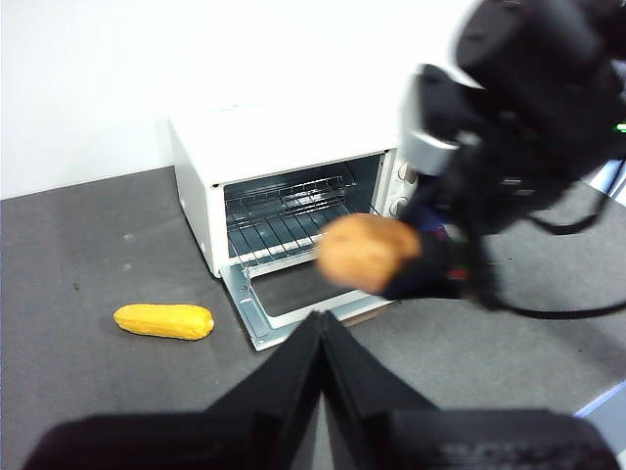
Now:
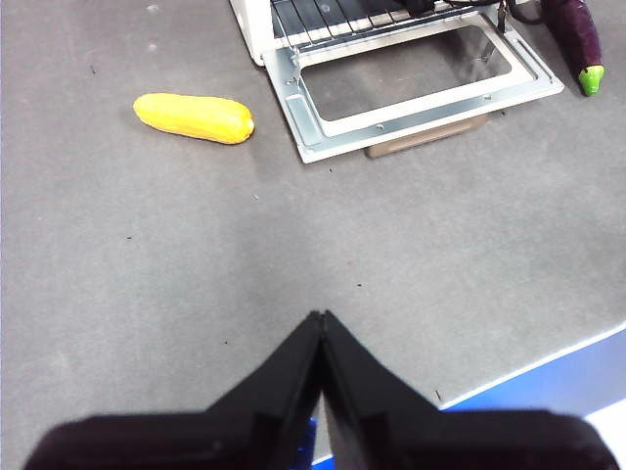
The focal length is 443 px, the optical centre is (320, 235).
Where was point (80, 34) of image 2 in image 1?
[66, 259]
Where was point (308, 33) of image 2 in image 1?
[254, 253]
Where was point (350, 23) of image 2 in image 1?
[283, 245]
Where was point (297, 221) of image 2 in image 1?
hidden
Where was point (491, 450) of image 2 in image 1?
on the gripper
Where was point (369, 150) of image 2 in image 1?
hidden
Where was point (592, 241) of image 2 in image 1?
[477, 395]
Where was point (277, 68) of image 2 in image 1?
[231, 279]
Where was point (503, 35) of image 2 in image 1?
hidden
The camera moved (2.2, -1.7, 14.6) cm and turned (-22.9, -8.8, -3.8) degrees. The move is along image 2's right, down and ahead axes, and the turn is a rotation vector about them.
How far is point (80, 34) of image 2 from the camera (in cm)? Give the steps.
In image 1: (66, 259)
Lens distortion: small
Corrected for the turn = (66, 259) rotated by (22.9, 8.8, 3.8) degrees = (142, 65)
Disparity in x = 142 - 80 = 62 px
Pixels from centre = 142 - 320 = -178 px
Depth = (focal length · move right - pixels from centre · move ahead) / disparity = (443 · 2.2 - (-178) · 14.6) / 62 = (974.6 - (-2598.8)) / 62 = 3573.4 / 62 = 57.6 cm
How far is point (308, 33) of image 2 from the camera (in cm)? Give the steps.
In image 1: (254, 253)
Lens distortion: small
Corrected for the turn = (254, 253) rotated by (22.9, 8.8, 3.8) degrees = (326, 67)
Disparity in y = 67 - 33 = 34 px
Pixels from centre = 67 - 235 = -168 px
Depth = (focal length · move down - pixels from centre · move ahead) / disparity = (443 · (-1.7) - (-168) · 14.6) / 34 = (-753.1 - (-2452.8)) / 34 = 1699.7 / 34 = 50.0 cm
